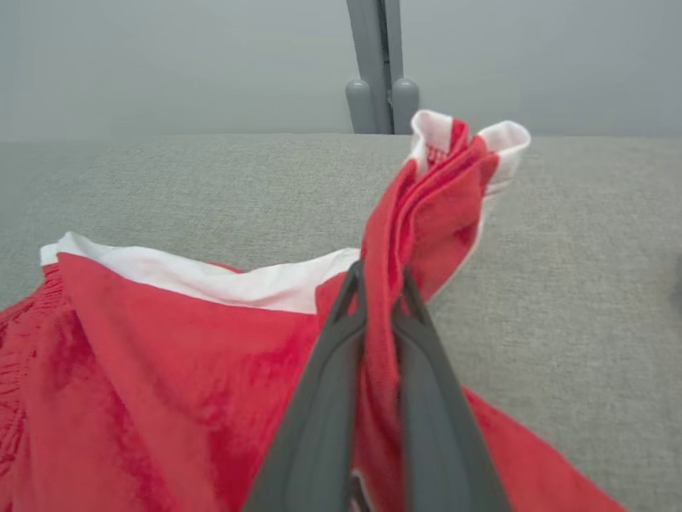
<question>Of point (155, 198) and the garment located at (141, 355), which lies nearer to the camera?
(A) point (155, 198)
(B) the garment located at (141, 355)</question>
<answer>B</answer>
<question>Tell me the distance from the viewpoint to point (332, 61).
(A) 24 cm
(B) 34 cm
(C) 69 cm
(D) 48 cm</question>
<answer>D</answer>
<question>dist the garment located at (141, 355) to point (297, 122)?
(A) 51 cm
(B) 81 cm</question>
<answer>A</answer>
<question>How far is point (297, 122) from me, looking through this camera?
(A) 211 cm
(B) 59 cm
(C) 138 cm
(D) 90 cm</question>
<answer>B</answer>
